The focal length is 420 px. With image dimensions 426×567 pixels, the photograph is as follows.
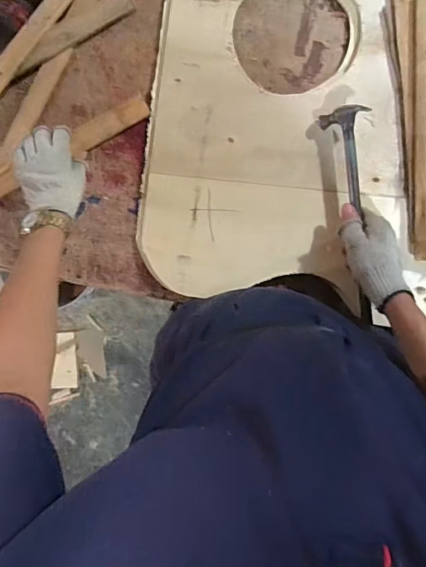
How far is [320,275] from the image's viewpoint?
0.614 m

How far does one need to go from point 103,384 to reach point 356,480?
1.308 m

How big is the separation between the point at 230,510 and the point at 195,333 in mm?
265

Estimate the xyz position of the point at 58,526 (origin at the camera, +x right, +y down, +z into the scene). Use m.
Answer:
(-0.085, 0.131, 0.261)

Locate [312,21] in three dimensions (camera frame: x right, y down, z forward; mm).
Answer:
(150, -398, 582)

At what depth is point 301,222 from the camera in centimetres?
61.6

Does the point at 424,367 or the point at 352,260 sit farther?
the point at 352,260

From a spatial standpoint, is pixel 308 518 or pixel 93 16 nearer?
pixel 308 518

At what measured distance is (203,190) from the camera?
62.3 centimetres

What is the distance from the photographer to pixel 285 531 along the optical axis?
254 mm

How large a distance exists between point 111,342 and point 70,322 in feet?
0.534

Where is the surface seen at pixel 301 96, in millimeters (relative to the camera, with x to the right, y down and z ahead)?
(130, -276, 580)

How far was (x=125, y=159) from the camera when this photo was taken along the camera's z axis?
652 millimetres

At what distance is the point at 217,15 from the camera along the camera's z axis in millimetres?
574

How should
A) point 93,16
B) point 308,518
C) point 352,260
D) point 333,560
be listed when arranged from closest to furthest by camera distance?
point 333,560
point 308,518
point 352,260
point 93,16

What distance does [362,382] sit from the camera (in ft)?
1.259

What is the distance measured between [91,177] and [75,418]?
1.062m

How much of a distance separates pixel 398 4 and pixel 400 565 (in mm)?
636

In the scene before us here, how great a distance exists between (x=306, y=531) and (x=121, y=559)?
99 mm

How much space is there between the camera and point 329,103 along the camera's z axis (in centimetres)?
57.9

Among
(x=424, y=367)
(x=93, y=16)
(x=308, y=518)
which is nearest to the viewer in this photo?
(x=308, y=518)

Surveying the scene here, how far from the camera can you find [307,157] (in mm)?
595

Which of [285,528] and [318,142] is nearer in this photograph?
[285,528]
